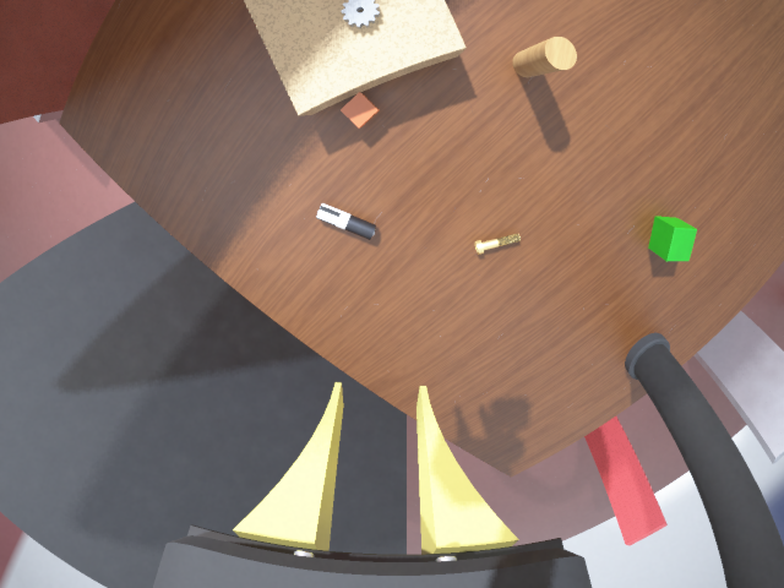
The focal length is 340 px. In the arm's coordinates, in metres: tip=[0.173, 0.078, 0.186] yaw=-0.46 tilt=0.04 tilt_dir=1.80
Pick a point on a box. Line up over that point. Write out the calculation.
Box: pixel (347, 52)
Going straight down, the gripper lands at: (393, 211)
Gap right in the image ≈ -0.046 m
Gap up in the image ≈ 0.165 m
Image right, in the arm's axes = (cos(yaw), sin(yaw)) = (cos(-0.46), sin(-0.46)) = (0.896, -0.444)
Image up, in the arm's axes = (-sin(yaw), cos(yaw)) = (0.444, 0.896)
Move = gap right × image right + gap up × image up = -0.046 × (0.896, -0.444) + 0.165 × (0.444, 0.896) = (0.032, 0.168) m
Target = tip + move = (0.173, 0.078) + (0.032, 0.168) = (0.205, 0.246) m
Length of the move = √(0.032² + 0.168²) = 0.171 m
Lined up already (within 0.02 m)? 0.171 ≥ 0.02, so no
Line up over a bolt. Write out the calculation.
Bolt: pixel (495, 243)
Going straight down, the gripper lands at: (393, 211)
Gap right in the image ≈ 0.118 m
Gap up in the image ≈ -0.025 m
Image right, in the arm's axes = (cos(yaw), sin(yaw)) = (cos(-0.46), sin(-0.46)) = (0.896, -0.444)
Image up, in the arm's axes = (-sin(yaw), cos(yaw)) = (0.444, 0.896)
Move = gap right × image right + gap up × image up = 0.118 × (0.896, -0.444) + (-0.025) × (0.444, 0.896) = (0.095, -0.075) m
Target = tip + move = (0.173, 0.078) + (0.095, -0.075) = (0.268, 0.003) m
Length of the move = √(0.095² + (-0.075)²) = 0.121 m
Lined up already (within 0.02 m)? 0.121 ≥ 0.02, so no
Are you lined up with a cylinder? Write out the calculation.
Cylinder: pixel (545, 58)
Going straight down, the gripper lands at: (393, 211)
Gap right in the image ≈ 0.118 m
Gap up in the image ≈ 0.171 m
Image right, in the arm's axes = (cos(yaw), sin(yaw)) = (cos(-0.46), sin(-0.46)) = (0.896, -0.444)
Image up, in the arm's axes = (-sin(yaw), cos(yaw)) = (0.444, 0.896)
Move = gap right × image right + gap up × image up = 0.118 × (0.896, -0.444) + 0.171 × (0.444, 0.896) = (0.182, 0.101) m
Target = tip + move = (0.173, 0.078) + (0.182, 0.101) = (0.355, 0.179) m
Length of the move = √(0.182² + 0.101²) = 0.208 m
Lined up (within 0.02 m)? 0.208 ≥ 0.02, so no
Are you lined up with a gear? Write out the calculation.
Gear: pixel (361, 17)
Going straight down, the gripper lands at: (393, 211)
Gap right in the image ≈ -0.034 m
Gap up in the image ≈ 0.196 m
Image right, in the arm's axes = (cos(yaw), sin(yaw)) = (cos(-0.46), sin(-0.46)) = (0.896, -0.444)
Image up, in the arm's axes = (-sin(yaw), cos(yaw)) = (0.444, 0.896)
Move = gap right × image right + gap up × image up = -0.034 × (0.896, -0.444) + 0.196 × (0.444, 0.896) = (0.057, 0.191) m
Target = tip + move = (0.173, 0.078) + (0.057, 0.191) = (0.230, 0.269) m
Length of the move = √(0.057² + 0.191²) = 0.199 m
Lined up (within 0.02 m)? 0.199 ≥ 0.02, so no
